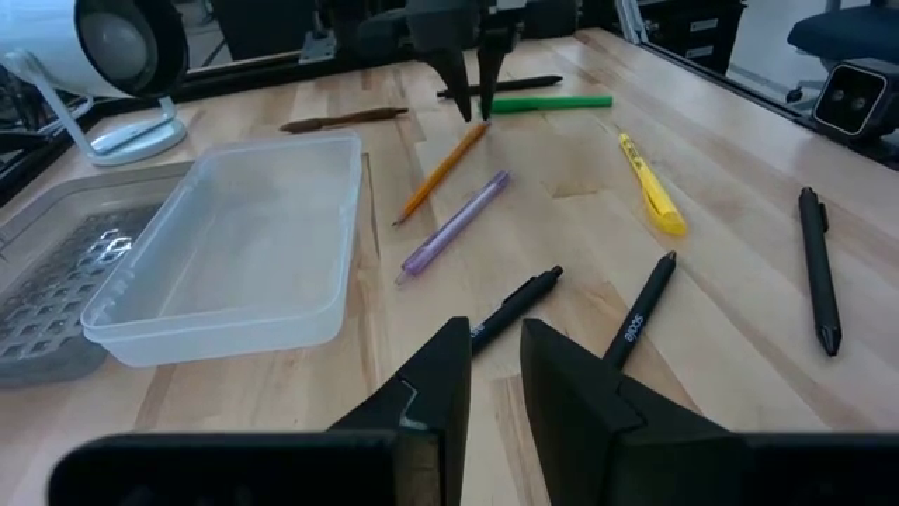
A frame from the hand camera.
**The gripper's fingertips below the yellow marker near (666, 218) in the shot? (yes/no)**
Yes

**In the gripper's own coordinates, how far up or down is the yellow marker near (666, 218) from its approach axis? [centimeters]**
2.4 cm down

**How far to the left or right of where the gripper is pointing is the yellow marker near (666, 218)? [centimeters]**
13.3 cm to the right

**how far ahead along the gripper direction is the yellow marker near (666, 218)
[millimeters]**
200 mm

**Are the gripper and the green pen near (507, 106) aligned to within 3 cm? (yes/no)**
No

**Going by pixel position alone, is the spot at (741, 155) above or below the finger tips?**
Above

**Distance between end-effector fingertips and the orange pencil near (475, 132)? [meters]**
0.364 m

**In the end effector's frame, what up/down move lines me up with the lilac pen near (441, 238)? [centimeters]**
4.0 cm down

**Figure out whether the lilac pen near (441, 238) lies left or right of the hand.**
Left

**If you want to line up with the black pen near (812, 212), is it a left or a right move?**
Right

